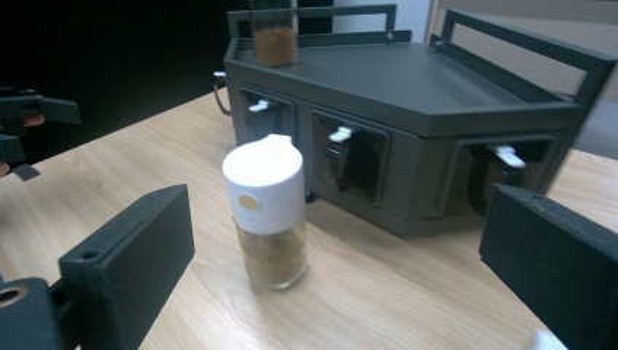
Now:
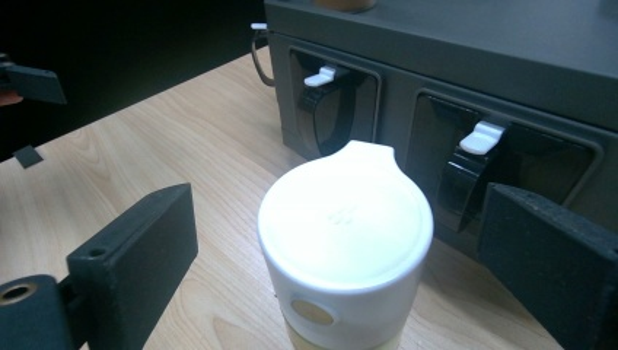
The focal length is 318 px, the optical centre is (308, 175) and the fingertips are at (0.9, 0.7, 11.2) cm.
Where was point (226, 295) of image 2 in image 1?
[199, 249]
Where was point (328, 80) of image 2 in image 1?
[264, 108]
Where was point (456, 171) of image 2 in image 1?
[330, 153]
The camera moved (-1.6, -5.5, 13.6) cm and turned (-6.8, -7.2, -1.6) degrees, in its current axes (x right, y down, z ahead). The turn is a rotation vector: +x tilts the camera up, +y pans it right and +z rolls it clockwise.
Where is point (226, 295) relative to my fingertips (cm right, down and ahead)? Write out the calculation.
In image 1: (199, 249)
Lens distortion: small
Without the rotation = (199, 249) rotated by (6.8, 7.2, 1.6) degrees = (242, 206)
Parallax in y = 206 - 295 = -89 px
Pixels from centre = 206 - 175 = 31 px
Depth = (focal length * move down - pixels from centre * move ahead) / parallax = (318 * (-5.5) - 31 * 13.6) / (-89) = (-1749 - 421.6) / (-89) = -2170.6 / (-89) = 24.4 cm
Right of the camera = (x - centre x) * depth / focal length = (226 - 308) * 24.4 / 318 = -6.3 cm
Down from the camera = (y - centre y) * depth / focal length = (295 - 175) * 24.4 / 318 = 9.2 cm
From the fingertips = (right, down, depth) - fingertips = (-6.3, 9.2, 24.4) - (0.9, 0.7, 11.2) = (-7.2, 8.5, 13.2) cm
Between the fingers? no
